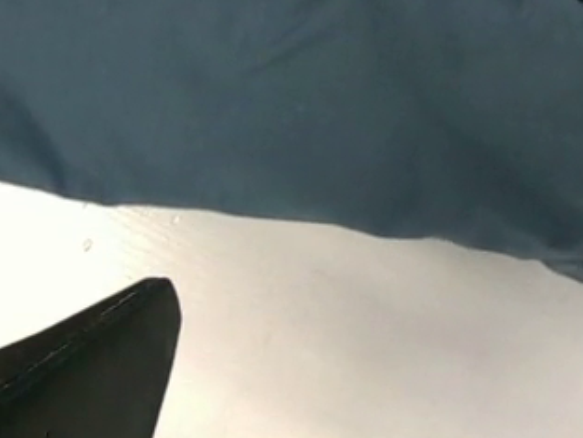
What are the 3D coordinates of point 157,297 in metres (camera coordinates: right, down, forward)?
(-0.025, 0.015, 0.144)

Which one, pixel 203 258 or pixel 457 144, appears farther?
pixel 203 258

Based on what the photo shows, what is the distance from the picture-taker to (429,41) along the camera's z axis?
0.24 metres

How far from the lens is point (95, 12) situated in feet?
0.87

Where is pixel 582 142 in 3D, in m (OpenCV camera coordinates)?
(0.084, -0.022, 0.202)

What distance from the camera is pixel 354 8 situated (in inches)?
9.90

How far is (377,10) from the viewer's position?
0.811ft

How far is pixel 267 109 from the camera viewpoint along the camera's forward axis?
274 mm

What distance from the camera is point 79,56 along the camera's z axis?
26.9cm

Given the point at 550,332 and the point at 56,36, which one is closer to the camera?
the point at 56,36

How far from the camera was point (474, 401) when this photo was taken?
0.32 meters

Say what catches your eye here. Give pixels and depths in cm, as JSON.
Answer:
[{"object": "teal cloth", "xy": [364, 27], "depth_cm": 25.3}]

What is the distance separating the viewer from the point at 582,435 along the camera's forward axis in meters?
0.33

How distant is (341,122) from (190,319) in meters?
0.10

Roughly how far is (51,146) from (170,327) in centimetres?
14.4

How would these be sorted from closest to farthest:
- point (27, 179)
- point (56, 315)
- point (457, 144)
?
point (457, 144) → point (27, 179) → point (56, 315)

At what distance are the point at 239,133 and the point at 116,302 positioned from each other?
15.3 centimetres
